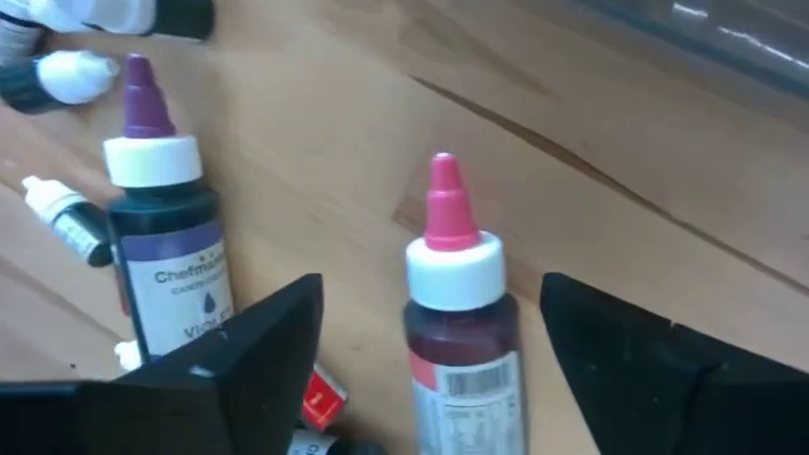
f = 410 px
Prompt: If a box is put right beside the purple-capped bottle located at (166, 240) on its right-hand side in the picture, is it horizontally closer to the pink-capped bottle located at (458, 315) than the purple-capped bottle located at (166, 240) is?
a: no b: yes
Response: b

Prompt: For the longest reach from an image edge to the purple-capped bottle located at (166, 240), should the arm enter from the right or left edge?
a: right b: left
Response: a

